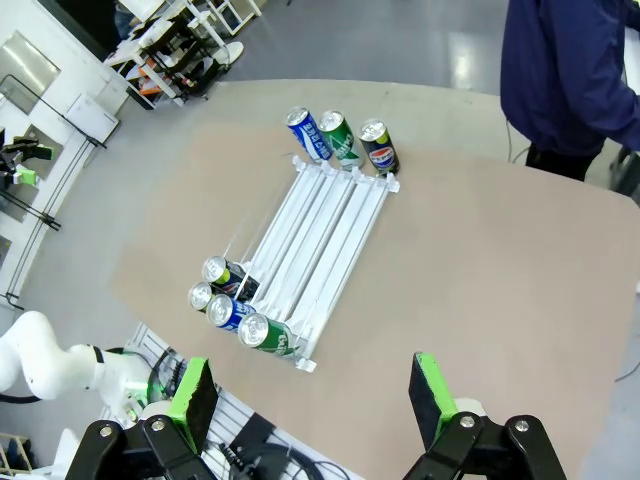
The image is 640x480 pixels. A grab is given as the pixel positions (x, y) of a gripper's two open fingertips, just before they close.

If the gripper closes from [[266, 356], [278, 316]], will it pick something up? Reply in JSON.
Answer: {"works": true}

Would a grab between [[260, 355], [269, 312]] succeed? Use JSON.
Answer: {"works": true}

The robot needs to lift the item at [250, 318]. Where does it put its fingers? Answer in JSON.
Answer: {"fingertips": [[260, 354], [269, 314]]}

